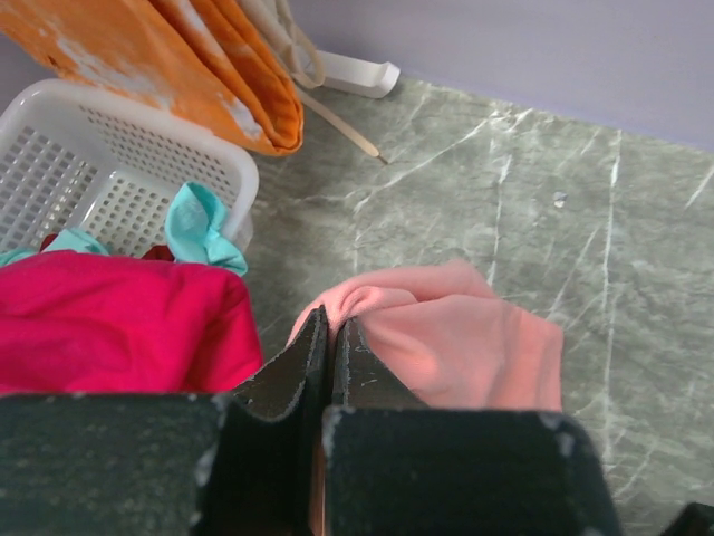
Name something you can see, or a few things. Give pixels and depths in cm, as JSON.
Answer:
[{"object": "white basket", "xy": [111, 145], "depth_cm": 44.4}, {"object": "magenta garment", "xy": [111, 324], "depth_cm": 26.2}]

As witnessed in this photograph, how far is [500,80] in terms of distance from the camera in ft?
1.40

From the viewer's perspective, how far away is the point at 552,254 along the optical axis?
1.302ft

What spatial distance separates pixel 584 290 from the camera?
385 millimetres

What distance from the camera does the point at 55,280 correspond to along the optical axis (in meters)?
0.27

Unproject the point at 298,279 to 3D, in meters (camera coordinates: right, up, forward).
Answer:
(-0.055, -0.009, 0.425)

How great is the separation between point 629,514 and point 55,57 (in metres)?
0.60

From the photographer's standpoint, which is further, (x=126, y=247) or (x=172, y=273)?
(x=126, y=247)

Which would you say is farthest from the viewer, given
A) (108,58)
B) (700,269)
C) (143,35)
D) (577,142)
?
(577,142)

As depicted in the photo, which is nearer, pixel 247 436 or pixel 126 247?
pixel 247 436

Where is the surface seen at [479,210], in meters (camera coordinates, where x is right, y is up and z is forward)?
(0.118, 0.058, 0.417)

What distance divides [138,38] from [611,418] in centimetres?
45.1

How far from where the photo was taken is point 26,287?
277 millimetres

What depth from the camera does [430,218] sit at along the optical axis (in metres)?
0.42

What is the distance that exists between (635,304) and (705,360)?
67 mm

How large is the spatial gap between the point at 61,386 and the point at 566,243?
0.41 metres

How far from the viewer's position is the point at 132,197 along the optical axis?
1.553 feet

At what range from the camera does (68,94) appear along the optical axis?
395 mm
